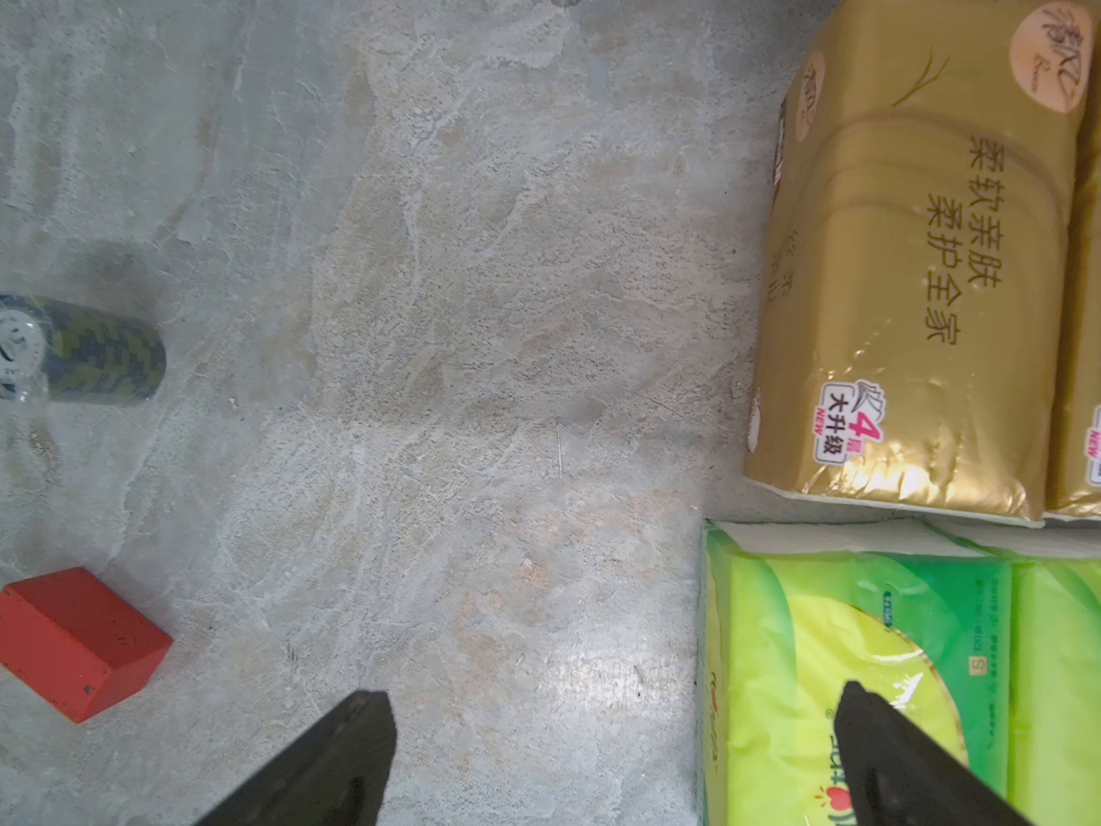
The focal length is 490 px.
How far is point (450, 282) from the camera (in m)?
0.23
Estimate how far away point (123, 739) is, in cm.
23.0
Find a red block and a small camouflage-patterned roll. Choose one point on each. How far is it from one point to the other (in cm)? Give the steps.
Red block: pixel (67, 636), depth ≈ 20.2 cm
Small camouflage-patterned roll: pixel (43, 349), depth ≈ 18.4 cm
Offset in the image plane ≈ 11.0 cm
Depth offset = 20.2 − 18.4 = 1.8 cm
Total distance = √(offset in the image plane² + depth offset²) = √(11.0² + 1.8²) = 11.1 cm
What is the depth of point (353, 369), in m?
0.23
